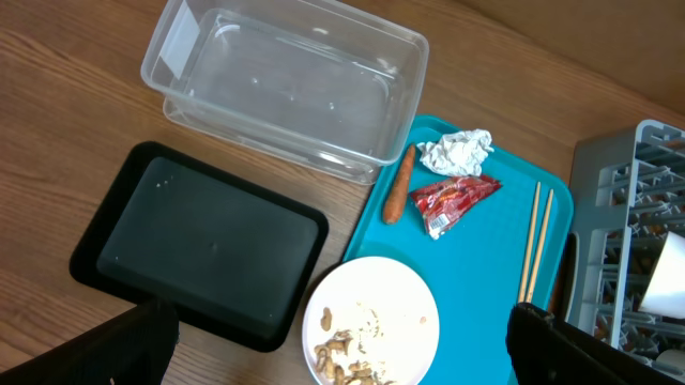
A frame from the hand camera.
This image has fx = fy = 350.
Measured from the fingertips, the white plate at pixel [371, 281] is 39.5 cm away.
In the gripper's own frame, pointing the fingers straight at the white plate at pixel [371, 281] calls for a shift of 3.8 cm right and 24.7 cm down.
